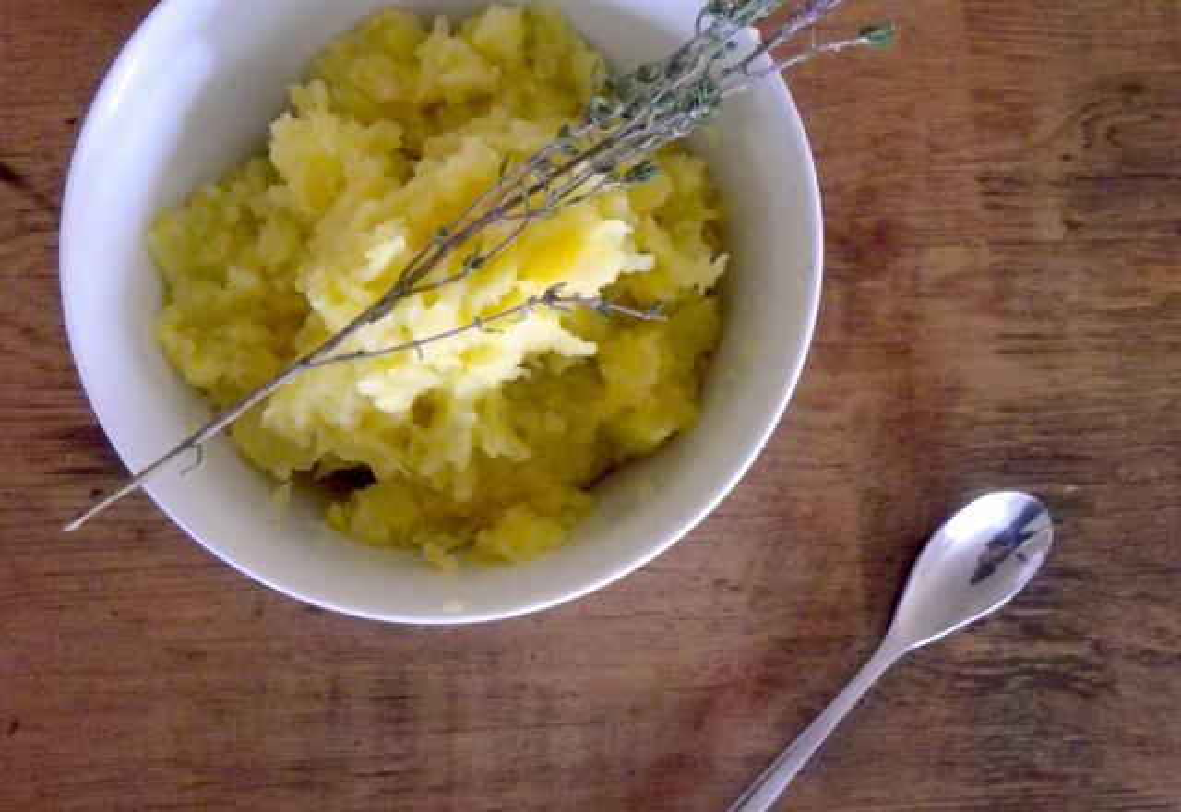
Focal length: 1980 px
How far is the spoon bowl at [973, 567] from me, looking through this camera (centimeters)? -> 43.8
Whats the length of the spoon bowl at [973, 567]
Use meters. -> 0.044
